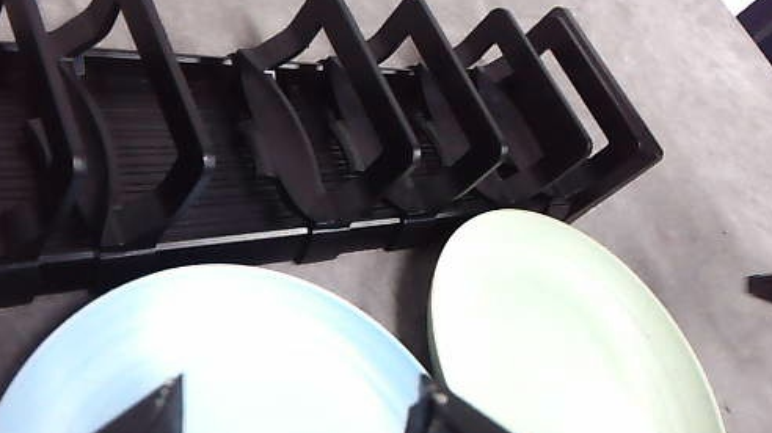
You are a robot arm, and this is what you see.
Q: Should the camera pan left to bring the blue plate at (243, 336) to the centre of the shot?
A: yes
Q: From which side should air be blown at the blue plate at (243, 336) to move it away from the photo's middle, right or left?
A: right
